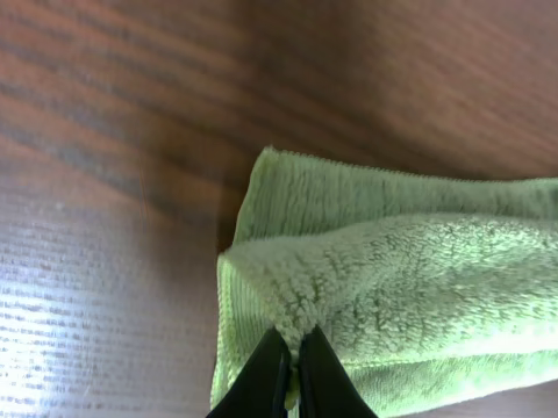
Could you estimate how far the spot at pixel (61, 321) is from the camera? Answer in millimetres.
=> 140 millimetres
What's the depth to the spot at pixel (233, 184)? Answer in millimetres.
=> 156 millimetres
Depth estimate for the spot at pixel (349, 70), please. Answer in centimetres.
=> 16.7 centimetres
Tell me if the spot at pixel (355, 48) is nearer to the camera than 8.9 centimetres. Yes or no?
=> no
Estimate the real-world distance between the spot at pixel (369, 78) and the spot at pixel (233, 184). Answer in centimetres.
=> 7.9 centimetres
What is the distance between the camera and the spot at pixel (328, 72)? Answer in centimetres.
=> 16.4 centimetres
